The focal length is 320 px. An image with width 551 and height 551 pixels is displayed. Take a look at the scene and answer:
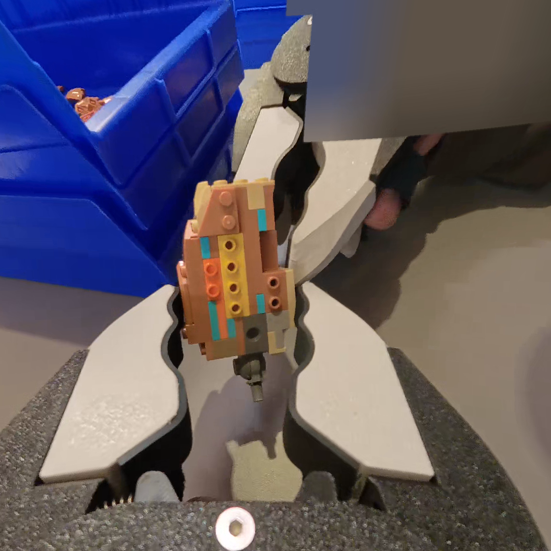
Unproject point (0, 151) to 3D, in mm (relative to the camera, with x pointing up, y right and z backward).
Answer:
(59, -132, -146)

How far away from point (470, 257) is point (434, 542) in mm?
232

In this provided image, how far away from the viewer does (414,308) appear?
220 mm

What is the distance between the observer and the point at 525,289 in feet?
0.740

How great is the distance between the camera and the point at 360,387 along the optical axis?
8.0 centimetres

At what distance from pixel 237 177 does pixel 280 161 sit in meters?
0.023

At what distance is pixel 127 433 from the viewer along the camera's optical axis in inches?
2.44

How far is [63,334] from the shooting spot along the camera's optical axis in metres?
0.221

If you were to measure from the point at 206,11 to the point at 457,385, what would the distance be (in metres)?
0.294

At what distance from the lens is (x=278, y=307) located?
0.127m

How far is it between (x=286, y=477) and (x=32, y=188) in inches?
7.94

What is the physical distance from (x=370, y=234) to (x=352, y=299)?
67 mm

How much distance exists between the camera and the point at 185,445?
7.1 centimetres

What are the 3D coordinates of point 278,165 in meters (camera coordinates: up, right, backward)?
(0.052, 0.000, -0.164)

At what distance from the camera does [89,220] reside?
0.549 ft

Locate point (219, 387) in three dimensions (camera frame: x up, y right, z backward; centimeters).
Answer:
(-7.0, -3.5, -18.9)

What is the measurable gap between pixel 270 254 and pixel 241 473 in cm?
11.6

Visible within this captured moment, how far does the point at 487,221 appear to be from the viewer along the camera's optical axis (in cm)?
27.0
